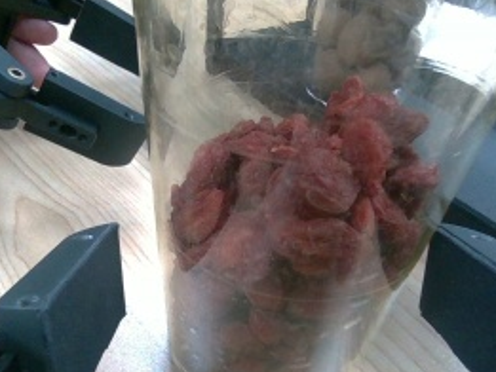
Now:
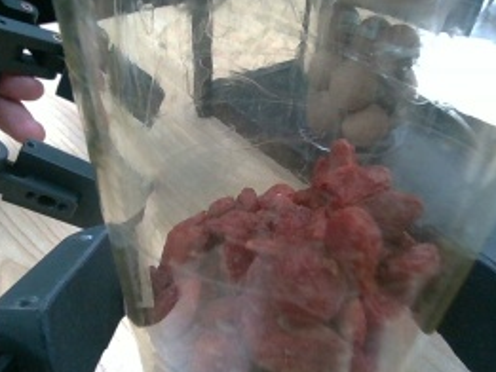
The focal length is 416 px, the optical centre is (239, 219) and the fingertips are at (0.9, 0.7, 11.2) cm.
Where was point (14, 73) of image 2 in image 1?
[29, 15]
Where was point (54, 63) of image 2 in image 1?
[70, 7]
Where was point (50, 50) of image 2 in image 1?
out of view
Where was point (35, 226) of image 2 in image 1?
[48, 168]
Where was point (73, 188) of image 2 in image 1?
[93, 120]
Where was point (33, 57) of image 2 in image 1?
[48, 1]
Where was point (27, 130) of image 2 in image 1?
[41, 73]
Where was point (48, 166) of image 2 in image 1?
[70, 95]
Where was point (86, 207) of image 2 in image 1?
[105, 139]
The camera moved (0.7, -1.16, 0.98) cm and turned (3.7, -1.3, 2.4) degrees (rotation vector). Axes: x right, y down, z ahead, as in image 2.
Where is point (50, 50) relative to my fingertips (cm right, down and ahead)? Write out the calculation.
In image 1: out of view, so can't triangulate
Estimated depth ≈ 21.2 cm
Right of the camera ≈ -9.7 cm
Down from the camera ≈ -8.8 cm
From the fingertips = (right, down, depth) - fingertips = (-9.7, -8.8, 21.2) - (0.9, 0.7, 11.2) = (-10.6, -9.5, 10.0) cm
Between the fingers? no
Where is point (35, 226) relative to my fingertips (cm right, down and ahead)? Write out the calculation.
In image 1: (48, 168)
Lens distortion: small
With the camera's turn undone = (48, 168) rotated by (-3.7, 1.3, -2.4) degrees = (59, 203)
Parallax in x = 59 - 35 = 24 px
Pixels from centre = 59 - 239 = -180 px
Depth = (focal length × move right - pixels from centre × move ahead) / parallax = (416 × 0.7 - (-180) × 0.98) / 24 = (291.2 - (-176.4)) / 24 = 467.6 / 24 = 19.5 cm
Right of the camera = (x - centre x) × depth / focal length = (35 - 239) × 19.5 / 416 = -9.6 cm
Down from the camera = (y - centre y) × depth / focal length = (226 - 219) × 19.5 / 416 = 0.3 cm
From the fingertips = (right, down, depth) - fingertips = (-9.6, 0.3, 19.5) - (0.9, 0.7, 11.2) = (-10.5, -0.4, 8.3) cm
Between the fingers? no
